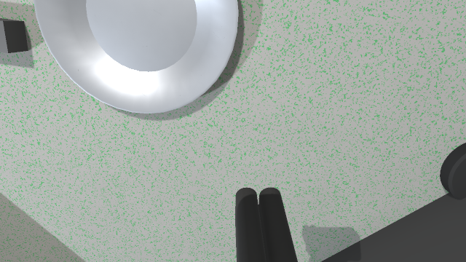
Input: How far is it from the fingertips to the plate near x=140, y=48, in metres?
Output: 0.300
Input: Pixel x=279, y=23 on the left side of the tool?
Output: no
Input: Determine which is closer to the fingertips between pixel x=339, y=102 and pixel x=127, y=241.
Output: pixel x=339, y=102
Input: Gripper-frame vertical error to pixel x=279, y=23, in metres? Count up as positive.
Output: 0.025
